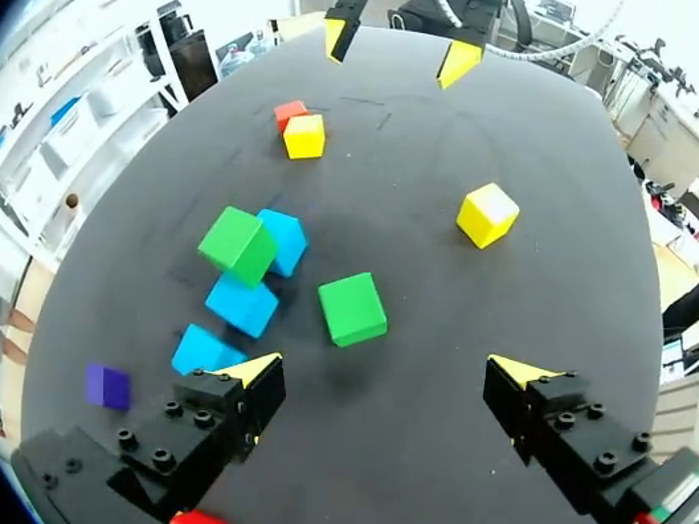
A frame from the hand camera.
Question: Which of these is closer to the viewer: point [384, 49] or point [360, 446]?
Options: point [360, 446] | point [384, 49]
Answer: point [360, 446]

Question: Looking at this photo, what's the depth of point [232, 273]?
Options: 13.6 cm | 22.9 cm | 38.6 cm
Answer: 13.6 cm

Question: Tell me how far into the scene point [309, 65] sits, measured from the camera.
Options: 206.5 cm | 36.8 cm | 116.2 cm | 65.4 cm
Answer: 36.8 cm

